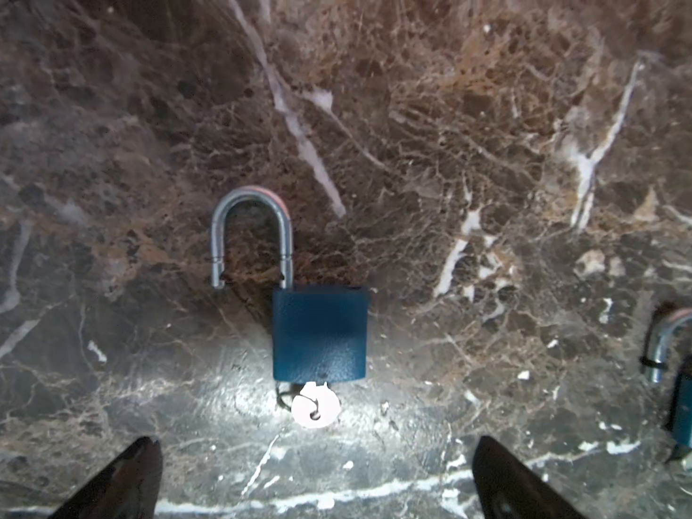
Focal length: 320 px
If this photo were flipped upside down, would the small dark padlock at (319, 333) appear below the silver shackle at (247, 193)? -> no
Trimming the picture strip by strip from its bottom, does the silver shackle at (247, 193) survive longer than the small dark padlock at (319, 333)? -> yes
